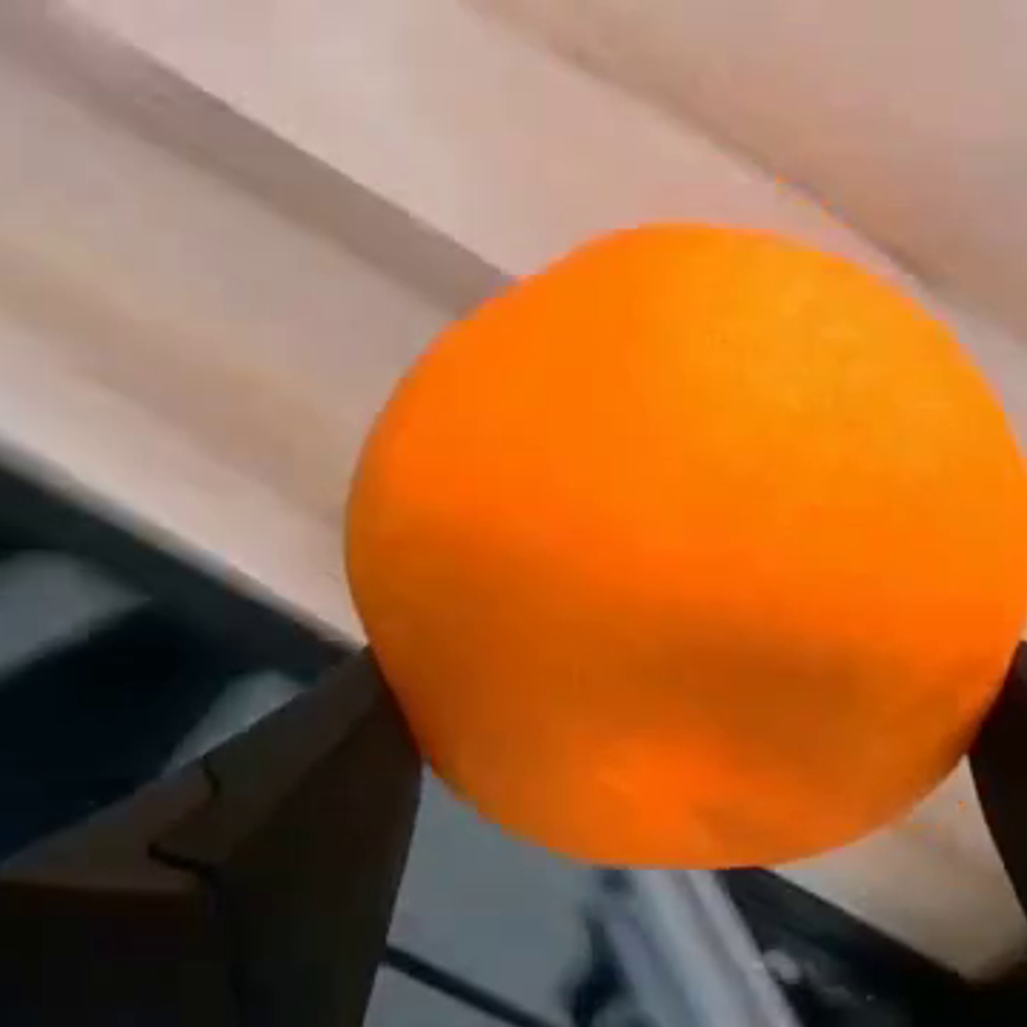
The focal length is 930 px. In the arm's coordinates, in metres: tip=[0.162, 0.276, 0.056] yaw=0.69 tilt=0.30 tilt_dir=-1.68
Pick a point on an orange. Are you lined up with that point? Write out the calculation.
Orange: pixel (693, 544)
Spot straight below the gripper: (700, 670)
Error right in the image ≈ 0.000 m
Error up in the image ≈ 0.028 m
Image right, in the arm's axes = (cos(yaw), sin(yaw)) = (cos(0.69), sin(0.69)) = (0.771, 0.637)
Image up, in the arm's axes = (-sin(yaw), cos(yaw)) = (-0.637, 0.771)
Move = error right × image right + error up × image up = 0.000 × (0.771, 0.637) + 0.028 × (-0.637, 0.771) = (-0.018, 0.022) m
Goal = tip + move = (0.162, 0.276) + (-0.018, 0.022) = (0.144, 0.298) m
Length of the move = √((-0.018)² + 0.022²) = 0.028 m
Lined up (within 0.02 m)? 0.028 ≥ 0.02, so no
